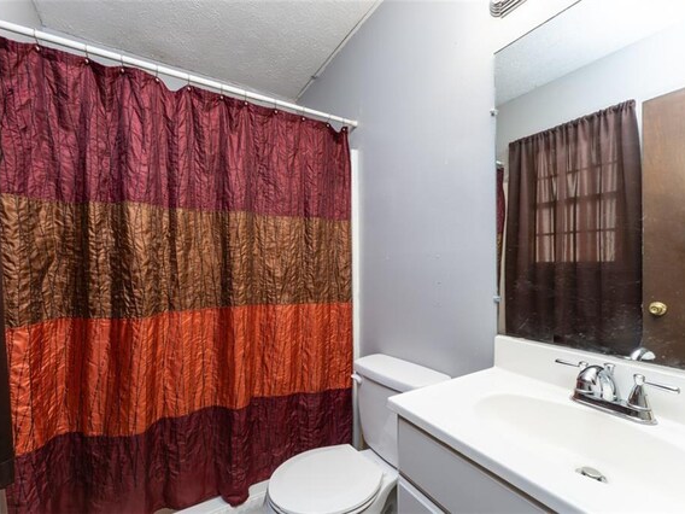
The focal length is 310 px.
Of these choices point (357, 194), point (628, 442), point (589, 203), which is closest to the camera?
point (628, 442)

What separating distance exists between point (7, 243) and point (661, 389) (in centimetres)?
182

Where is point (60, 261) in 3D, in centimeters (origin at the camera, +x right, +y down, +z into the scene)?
(-101, 1, 107)

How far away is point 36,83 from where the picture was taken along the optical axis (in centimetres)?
102

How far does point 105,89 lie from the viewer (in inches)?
45.0

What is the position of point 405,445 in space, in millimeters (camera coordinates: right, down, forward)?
(156, 468, 768)

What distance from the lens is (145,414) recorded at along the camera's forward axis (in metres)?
1.16

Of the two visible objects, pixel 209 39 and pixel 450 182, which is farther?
pixel 209 39

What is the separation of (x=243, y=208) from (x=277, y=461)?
1.20 m

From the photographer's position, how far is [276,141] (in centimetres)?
148

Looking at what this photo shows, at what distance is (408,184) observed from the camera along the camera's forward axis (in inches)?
53.5

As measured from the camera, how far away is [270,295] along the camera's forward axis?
4.76 feet

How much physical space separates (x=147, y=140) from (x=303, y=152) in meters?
0.68

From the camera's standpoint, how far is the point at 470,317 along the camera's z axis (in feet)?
3.62

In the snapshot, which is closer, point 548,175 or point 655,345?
point 655,345

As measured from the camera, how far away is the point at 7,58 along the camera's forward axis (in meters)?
0.97

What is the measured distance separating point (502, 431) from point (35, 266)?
1.48m

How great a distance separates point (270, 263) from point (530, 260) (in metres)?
1.04

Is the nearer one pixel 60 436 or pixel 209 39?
pixel 60 436

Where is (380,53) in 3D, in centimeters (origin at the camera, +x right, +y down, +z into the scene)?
(18, -98, 150)

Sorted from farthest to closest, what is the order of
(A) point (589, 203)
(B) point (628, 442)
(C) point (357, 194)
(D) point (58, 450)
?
(C) point (357, 194) > (D) point (58, 450) > (A) point (589, 203) > (B) point (628, 442)

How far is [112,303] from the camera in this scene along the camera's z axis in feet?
3.74

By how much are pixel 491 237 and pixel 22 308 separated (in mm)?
1562
